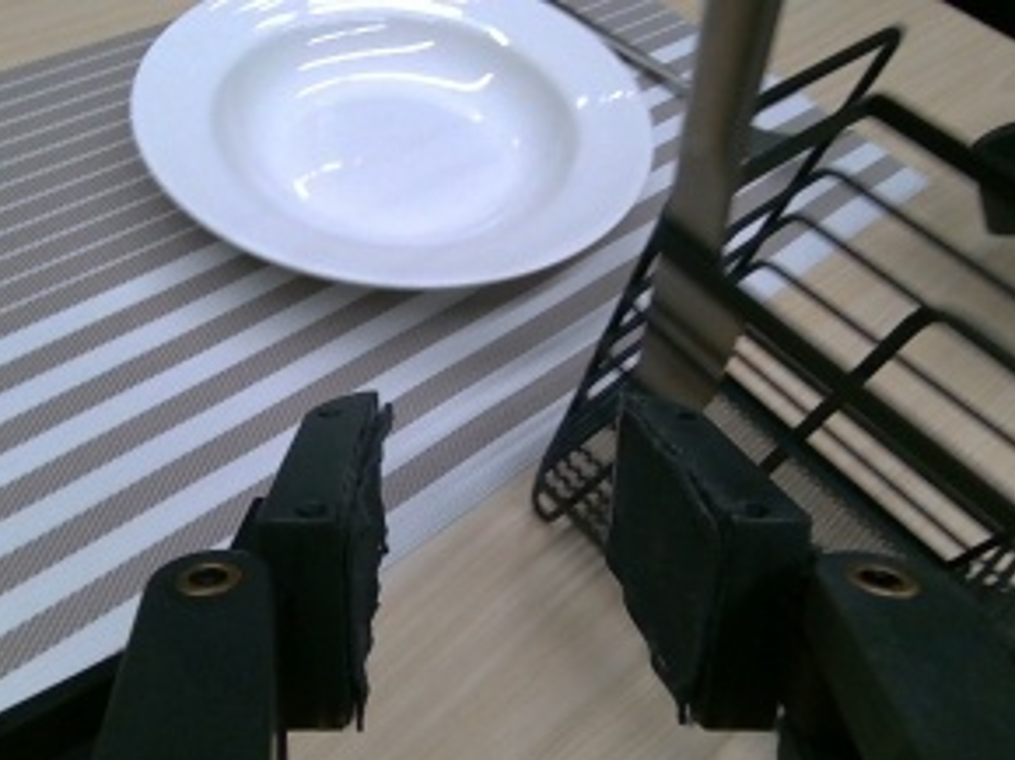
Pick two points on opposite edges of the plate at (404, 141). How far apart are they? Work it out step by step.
Real span ≈ 20.1 cm
Opposite edges: (138, 145), (652, 145)
Apparent span = 652 - 138 = 514 px
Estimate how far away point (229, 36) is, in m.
0.330
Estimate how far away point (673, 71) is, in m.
0.404
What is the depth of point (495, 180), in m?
0.330
